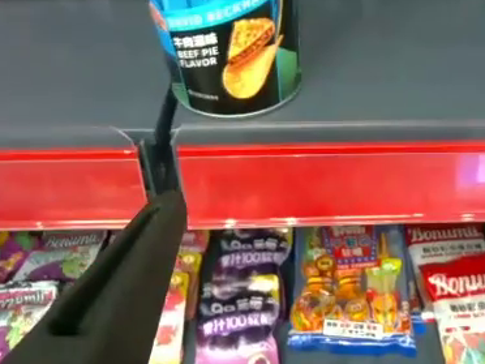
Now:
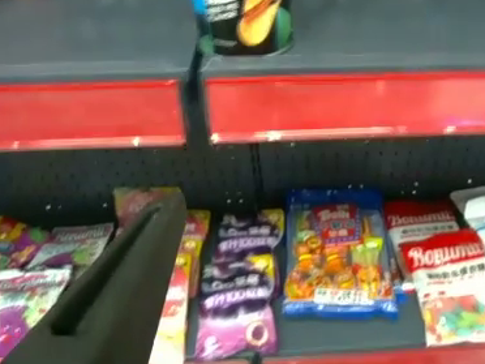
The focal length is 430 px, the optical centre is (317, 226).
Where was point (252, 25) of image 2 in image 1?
[240, 74]
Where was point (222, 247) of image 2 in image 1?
[223, 262]
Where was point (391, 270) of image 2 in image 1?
[410, 297]
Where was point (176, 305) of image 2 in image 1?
[170, 333]
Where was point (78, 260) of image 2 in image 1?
[67, 272]
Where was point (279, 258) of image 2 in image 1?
[286, 280]
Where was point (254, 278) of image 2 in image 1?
[258, 301]
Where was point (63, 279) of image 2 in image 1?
[49, 297]
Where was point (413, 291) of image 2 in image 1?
[434, 321]
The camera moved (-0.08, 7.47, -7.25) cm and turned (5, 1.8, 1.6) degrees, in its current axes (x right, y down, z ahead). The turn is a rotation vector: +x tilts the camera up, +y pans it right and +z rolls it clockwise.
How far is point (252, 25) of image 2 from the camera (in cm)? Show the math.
In image 1: (240, 74)
Lens distortion: small
With the camera's turn undone = (240, 74) rotated by (-5, -1.8, -1.6) degrees = (225, 117)
Parallax in y = 117 - 25 = 92 px
Pixels from centre = 117 - 226 = -109 px
Depth = (focal length * move down - pixels from centre * move ahead) / parallax = (430 * 7.47 - (-109) * (-7.25)) / 92 = (3212.1 - 790.25) / 92 = 2421.85 / 92 = 26.3 cm
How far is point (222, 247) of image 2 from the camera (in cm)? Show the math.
In image 1: (223, 262)
Lens distortion: small
With the camera's turn undone = (223, 262) rotated by (-5, -1.8, -1.6) degrees = (209, 303)
Parallax in y = 303 - 247 = 56 px
Pixels from centre = 303 - 226 = 77 px
Depth = (focal length * move down - pixels from centre * move ahead) / parallax = (430 * 7.47 - 77 * (-7.25)) / 56 = (3212.1 - (-558.25)) / 56 = 3770.35 / 56 = 67.3 cm
